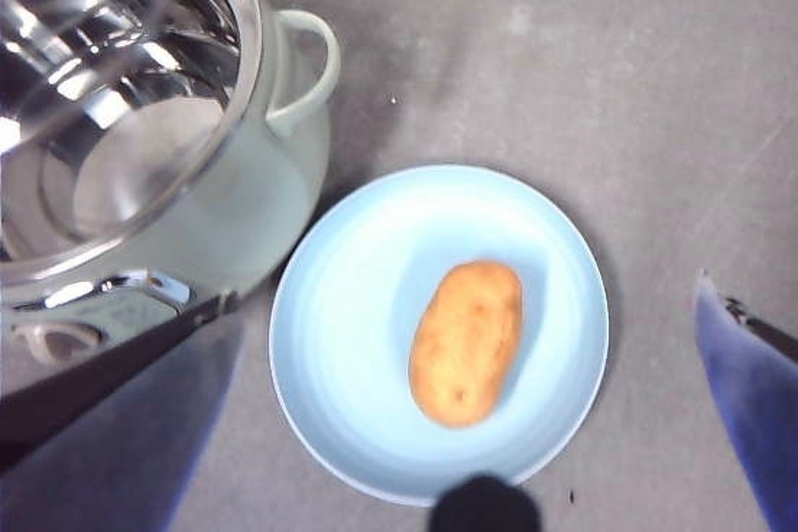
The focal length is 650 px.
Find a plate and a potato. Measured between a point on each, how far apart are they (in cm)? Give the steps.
Plate: at (365, 272), depth ≈ 42.2 cm
Potato: at (467, 337), depth ≈ 34.8 cm
Difference across the image ≈ 7.2 cm
Depth difference = 42.2 - 34.8 = 7.4 cm
Distance = √(difference across the image² + depth difference²) = √(7.2² + 7.4²) = 10.3 cm
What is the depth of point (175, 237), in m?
0.33
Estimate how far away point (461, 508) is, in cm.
36.1
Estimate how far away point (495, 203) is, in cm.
42.5
